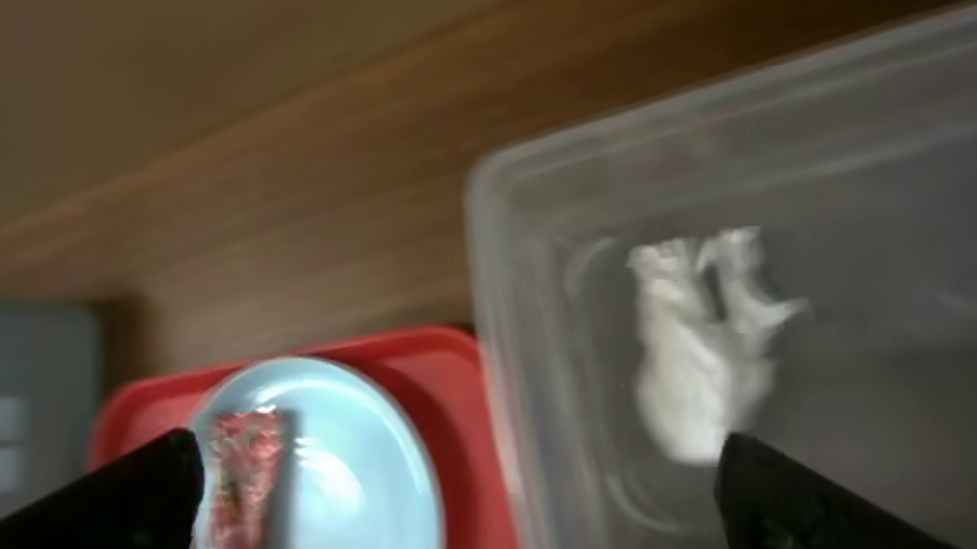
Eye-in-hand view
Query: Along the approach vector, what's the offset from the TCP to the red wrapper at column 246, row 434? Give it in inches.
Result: Around 7.1 inches.
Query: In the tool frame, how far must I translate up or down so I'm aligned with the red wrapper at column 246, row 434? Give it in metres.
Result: 0.162 metres down.
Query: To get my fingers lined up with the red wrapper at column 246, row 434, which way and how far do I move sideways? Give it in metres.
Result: 0.129 metres to the left.
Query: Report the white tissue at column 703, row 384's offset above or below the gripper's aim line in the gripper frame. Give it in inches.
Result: 3.1 inches down.
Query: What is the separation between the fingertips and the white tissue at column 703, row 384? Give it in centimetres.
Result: Around 18.0 centimetres.
